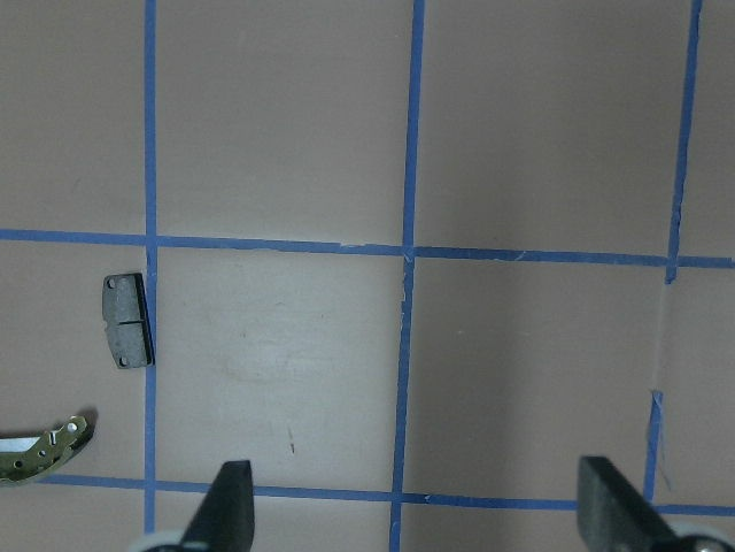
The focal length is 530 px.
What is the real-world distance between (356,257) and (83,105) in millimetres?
284

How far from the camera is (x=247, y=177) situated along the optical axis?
19.16 inches

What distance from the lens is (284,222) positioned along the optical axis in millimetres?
490

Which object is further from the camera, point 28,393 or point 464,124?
point 28,393

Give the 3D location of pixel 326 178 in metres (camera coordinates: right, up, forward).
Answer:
(-0.042, 0.088, 0.486)

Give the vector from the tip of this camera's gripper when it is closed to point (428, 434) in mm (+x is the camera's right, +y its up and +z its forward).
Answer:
(42, -94, 348)

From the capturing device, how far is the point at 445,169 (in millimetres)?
483

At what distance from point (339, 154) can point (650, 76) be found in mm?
286

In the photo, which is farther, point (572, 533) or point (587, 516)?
point (572, 533)

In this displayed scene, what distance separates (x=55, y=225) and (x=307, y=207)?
0.773ft

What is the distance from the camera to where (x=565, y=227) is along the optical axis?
0.487 metres

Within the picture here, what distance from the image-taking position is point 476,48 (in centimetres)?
47.2

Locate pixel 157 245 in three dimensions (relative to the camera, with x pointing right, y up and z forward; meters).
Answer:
(-0.200, 0.027, 0.494)

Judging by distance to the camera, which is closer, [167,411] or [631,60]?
[631,60]

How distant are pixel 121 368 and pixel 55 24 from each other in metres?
0.319

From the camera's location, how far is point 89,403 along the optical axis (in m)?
0.510

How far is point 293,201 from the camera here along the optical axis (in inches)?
19.22

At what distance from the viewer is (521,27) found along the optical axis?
0.469m

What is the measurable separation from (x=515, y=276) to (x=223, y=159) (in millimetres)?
289

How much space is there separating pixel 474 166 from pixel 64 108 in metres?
0.377

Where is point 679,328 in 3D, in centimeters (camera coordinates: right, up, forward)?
(28.6, -5.0, 49.5)

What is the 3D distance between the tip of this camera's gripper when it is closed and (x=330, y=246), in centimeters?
34.6

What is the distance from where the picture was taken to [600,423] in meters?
0.505

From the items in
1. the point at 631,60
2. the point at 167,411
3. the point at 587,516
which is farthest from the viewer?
the point at 167,411

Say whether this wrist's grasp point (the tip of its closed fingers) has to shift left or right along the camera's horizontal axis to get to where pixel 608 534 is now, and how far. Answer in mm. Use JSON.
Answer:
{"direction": "right", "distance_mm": 45}

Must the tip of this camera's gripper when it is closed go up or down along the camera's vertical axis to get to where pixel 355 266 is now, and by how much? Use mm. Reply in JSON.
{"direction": "up", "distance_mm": 67}

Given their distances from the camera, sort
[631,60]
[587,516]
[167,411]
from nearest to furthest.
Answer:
[587,516] < [631,60] < [167,411]
